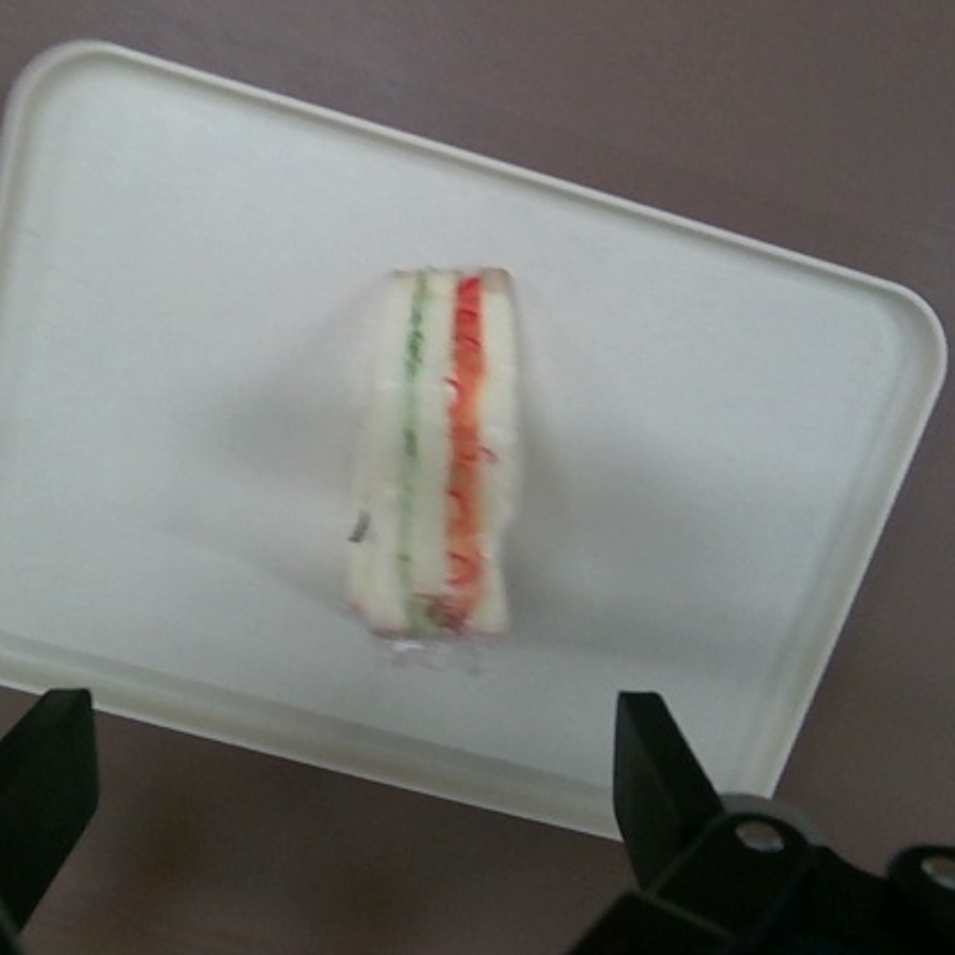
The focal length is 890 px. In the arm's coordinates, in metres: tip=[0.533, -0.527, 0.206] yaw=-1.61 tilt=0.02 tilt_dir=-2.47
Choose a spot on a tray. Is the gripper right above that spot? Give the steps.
Tray: pixel (197, 231)
Going straight down, the gripper lands at: (386, 486)
Gap right in the picture ≈ -0.075 m
Gap up in the picture ≈ 0.092 m
Picture right, in the arm's axes = (cos(yaw), sin(yaw)) = (cos(-1.61), sin(-1.61)) = (-0.039, -0.999)
Picture up, in the arm's axes = (-sin(yaw), cos(yaw)) = (0.999, -0.039)
Move = gap right * picture right + gap up * picture up = -0.075 * (-0.039, -0.999) + 0.092 * (0.999, -0.039) = (0.095, 0.071) m
Goal = tip + move = (0.533, -0.527) + (0.095, 0.071) = (0.628, -0.456) m
Distance to move = sqrt(0.095^2 + 0.071^2) = 0.119 m
Lined up (within 0.02 m)? 0.119 >= 0.02, so no
